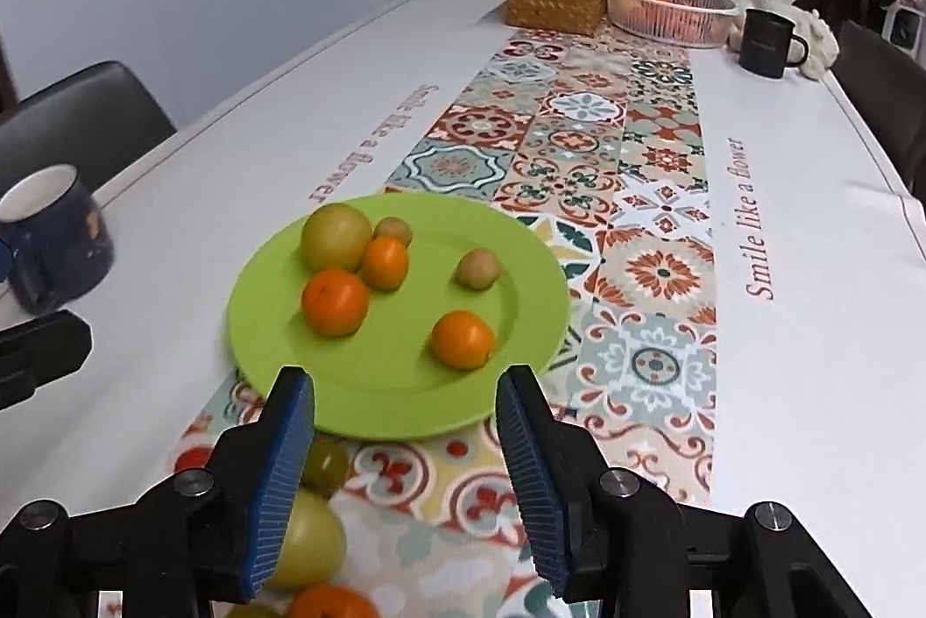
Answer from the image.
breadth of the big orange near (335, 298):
3.9 centimetres
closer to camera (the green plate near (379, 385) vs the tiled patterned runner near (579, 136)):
the green plate
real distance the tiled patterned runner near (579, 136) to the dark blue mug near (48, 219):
49.3 centimetres
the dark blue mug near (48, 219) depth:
33.5 centimetres
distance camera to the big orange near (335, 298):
31.5 centimetres
